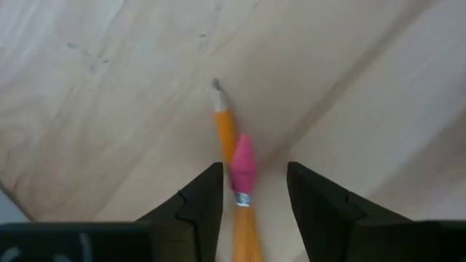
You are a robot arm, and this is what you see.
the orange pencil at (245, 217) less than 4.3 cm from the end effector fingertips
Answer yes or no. yes
